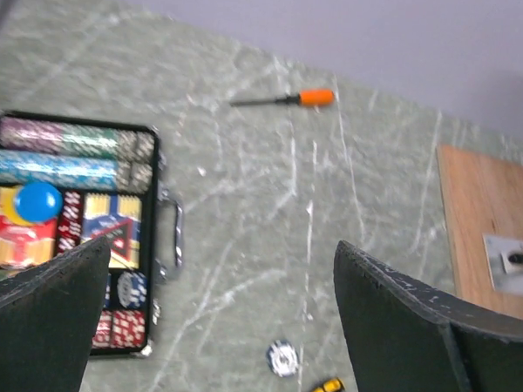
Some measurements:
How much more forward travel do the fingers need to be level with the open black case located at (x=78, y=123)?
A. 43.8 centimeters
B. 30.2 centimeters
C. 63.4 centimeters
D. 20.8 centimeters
B.
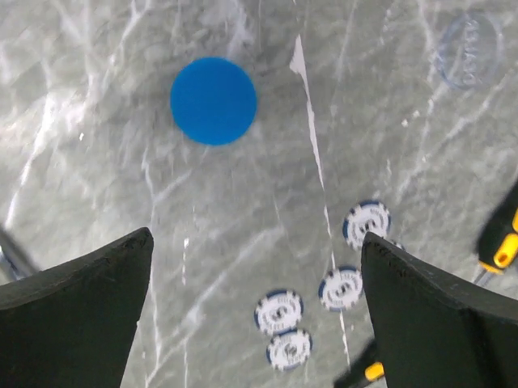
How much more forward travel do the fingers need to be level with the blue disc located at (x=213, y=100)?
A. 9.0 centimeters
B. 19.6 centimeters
A.
